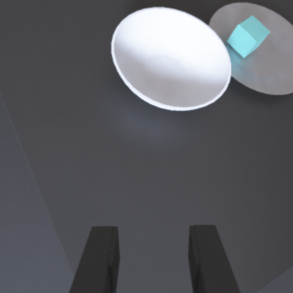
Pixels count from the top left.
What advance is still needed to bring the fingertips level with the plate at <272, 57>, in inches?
16 inches

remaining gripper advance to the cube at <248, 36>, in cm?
37 centimeters

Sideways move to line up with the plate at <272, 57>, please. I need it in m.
0.19 meters right

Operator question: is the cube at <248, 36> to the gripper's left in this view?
nope

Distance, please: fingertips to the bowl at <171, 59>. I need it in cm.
35 centimeters

